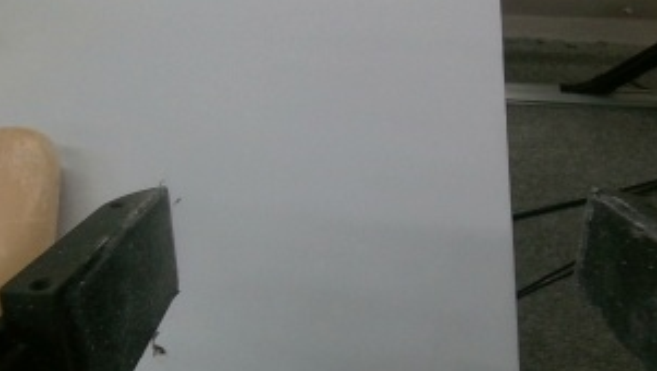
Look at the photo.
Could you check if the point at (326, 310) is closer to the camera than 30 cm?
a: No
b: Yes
b
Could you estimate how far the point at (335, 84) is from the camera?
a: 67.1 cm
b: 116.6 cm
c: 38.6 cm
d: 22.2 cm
d
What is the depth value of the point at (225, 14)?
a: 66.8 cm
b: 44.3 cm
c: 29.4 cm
c
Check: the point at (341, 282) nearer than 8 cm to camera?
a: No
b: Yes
a
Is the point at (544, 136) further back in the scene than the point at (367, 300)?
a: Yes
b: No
a
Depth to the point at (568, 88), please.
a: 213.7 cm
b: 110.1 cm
b
